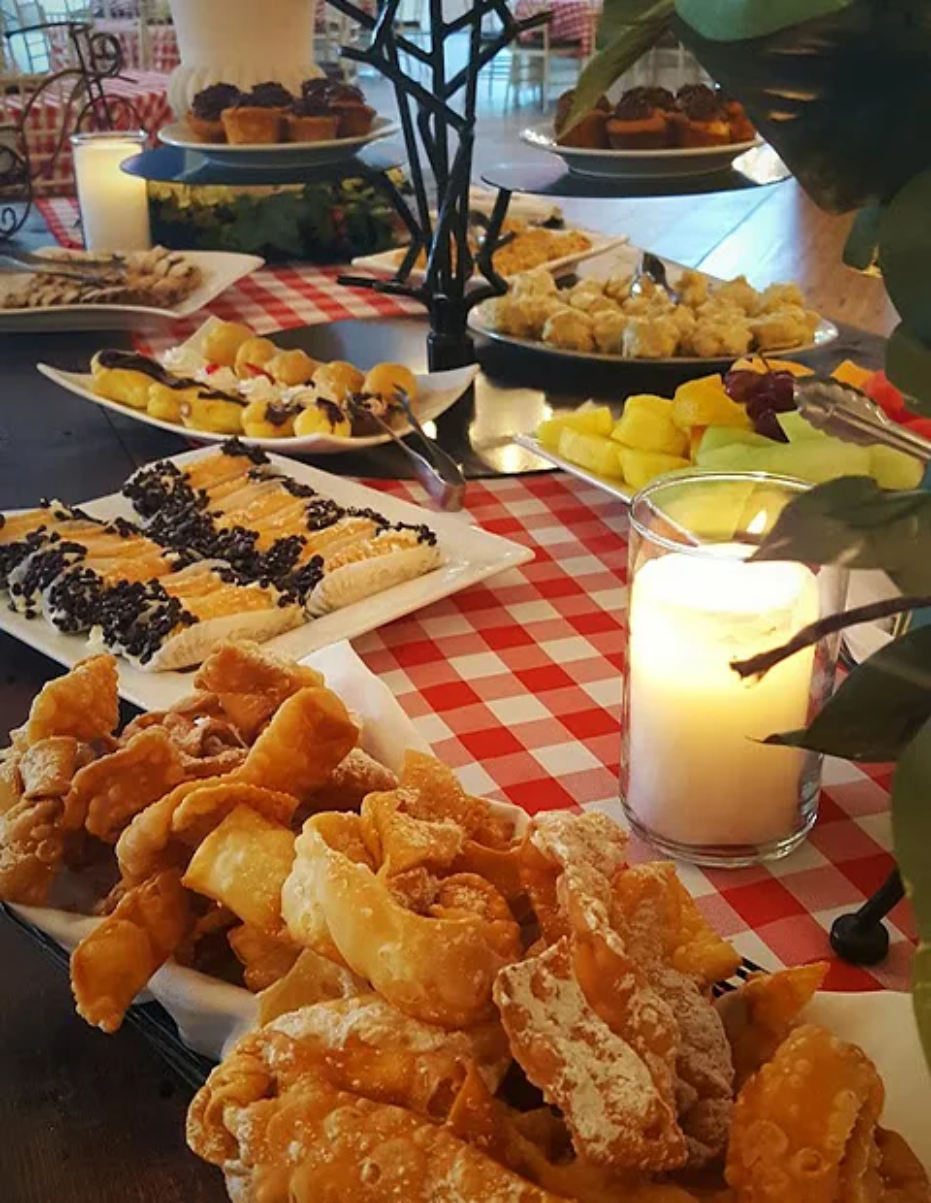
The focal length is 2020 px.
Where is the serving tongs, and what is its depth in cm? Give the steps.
Location: (425, 460)
Edge pixels: (357, 402), (462, 503)
Size in pixels = sqrt((462 - 357)^2 + (503 - 402)^2) = 146 px
Real size: about 9.9 cm
Depth = focal length * real size / size in pixels = 2020 * 9.9 / 146 = 137.0 cm
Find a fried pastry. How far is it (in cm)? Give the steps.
Location: (396, 934)
Edge pixels: (295, 864), (491, 984)
Size in pixels = sqrt((491 - 295)^2 + (984 - 864)^2) = 230 px
Real size: about 8.6 cm
Depth = focal length * real size / size in pixels = 2020 * 8.6 / 230 = 75.5 cm
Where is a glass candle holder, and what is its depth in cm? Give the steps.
Location: (699, 683)
Edge pixels: (718, 478), (722, 866)
Size in pixels = sqrt((722 - 718)^2 + (866 - 478)^2) = 388 px
Real size: about 18.2 cm
Depth = focal length * real size / size in pixels = 2020 * 18.2 / 388 = 94.8 cm
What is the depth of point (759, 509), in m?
0.957
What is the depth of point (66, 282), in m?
1.851
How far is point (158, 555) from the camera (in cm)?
120.0
